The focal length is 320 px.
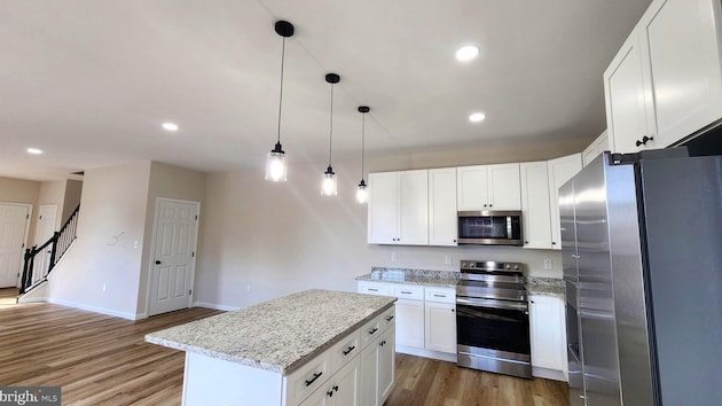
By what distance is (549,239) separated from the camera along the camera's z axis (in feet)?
11.5

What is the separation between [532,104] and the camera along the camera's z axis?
286 centimetres

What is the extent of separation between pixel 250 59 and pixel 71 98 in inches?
78.7

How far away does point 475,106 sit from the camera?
2.90 m

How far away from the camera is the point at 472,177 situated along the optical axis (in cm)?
390

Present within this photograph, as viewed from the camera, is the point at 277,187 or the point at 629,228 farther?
the point at 277,187

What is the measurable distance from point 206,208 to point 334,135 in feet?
12.4

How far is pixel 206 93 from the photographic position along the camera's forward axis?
2748 mm

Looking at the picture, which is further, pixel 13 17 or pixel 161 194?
pixel 161 194

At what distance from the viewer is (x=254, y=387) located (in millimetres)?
1474

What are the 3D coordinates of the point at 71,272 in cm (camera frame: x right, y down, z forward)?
(-547, 131, 596)

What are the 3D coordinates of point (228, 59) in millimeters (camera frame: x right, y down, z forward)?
(-926, -1007, 2201)

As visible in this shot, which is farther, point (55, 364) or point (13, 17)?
point (55, 364)

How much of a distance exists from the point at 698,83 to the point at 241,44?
2.20m

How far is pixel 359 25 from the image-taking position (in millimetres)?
1826

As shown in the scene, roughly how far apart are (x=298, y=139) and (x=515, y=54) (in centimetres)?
266

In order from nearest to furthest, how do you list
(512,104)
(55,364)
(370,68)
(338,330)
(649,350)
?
1. (649,350)
2. (338,330)
3. (370,68)
4. (512,104)
5. (55,364)

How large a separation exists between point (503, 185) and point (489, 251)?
34.1 inches

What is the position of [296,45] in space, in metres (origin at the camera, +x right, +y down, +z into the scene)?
(-0.42, -1.01, 2.02)

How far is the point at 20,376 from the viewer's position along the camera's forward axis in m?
3.07

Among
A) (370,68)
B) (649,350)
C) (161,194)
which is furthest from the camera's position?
(161,194)

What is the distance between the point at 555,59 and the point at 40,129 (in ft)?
17.8

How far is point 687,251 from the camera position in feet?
3.19
